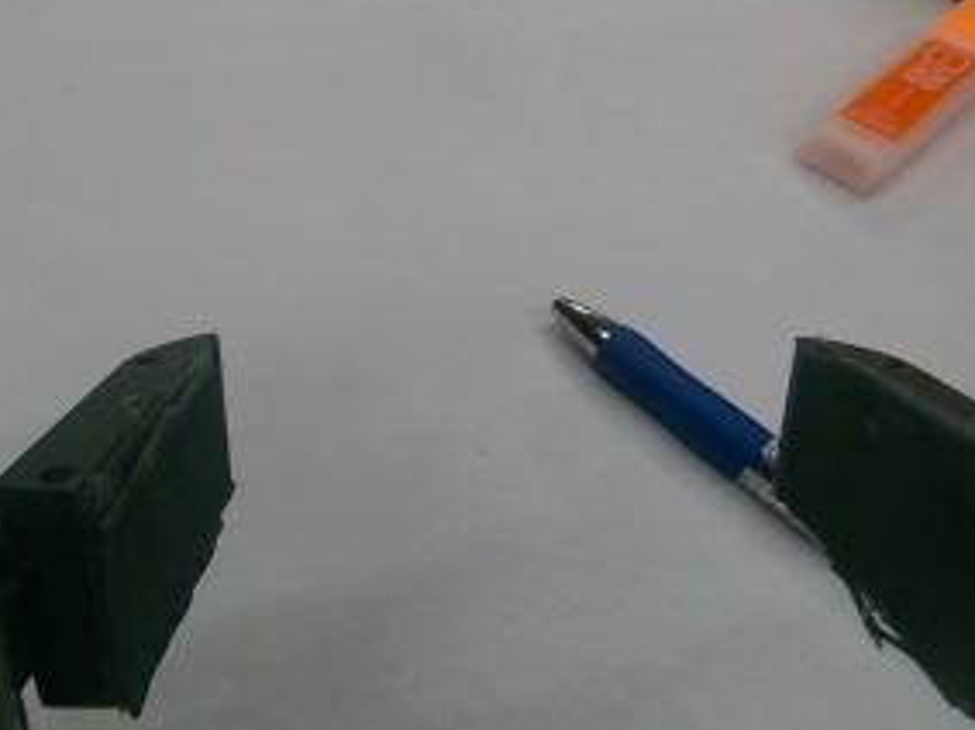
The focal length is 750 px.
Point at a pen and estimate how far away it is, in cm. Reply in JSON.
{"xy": [704, 418], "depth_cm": 15.3}
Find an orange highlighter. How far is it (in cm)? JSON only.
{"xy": [866, 136], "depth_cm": 21.3}
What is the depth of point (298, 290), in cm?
17.9
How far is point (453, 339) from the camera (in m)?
0.17
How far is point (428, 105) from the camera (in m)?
0.23
